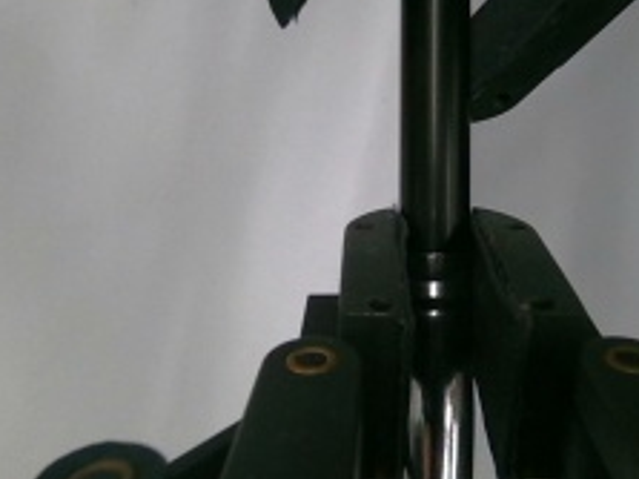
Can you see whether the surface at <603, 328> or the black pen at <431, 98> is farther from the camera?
the surface at <603, 328>

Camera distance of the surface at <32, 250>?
19.3 cm

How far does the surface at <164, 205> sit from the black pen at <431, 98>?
12.6 cm

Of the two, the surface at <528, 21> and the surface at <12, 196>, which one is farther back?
the surface at <12, 196>

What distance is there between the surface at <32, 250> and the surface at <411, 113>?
14.6 cm

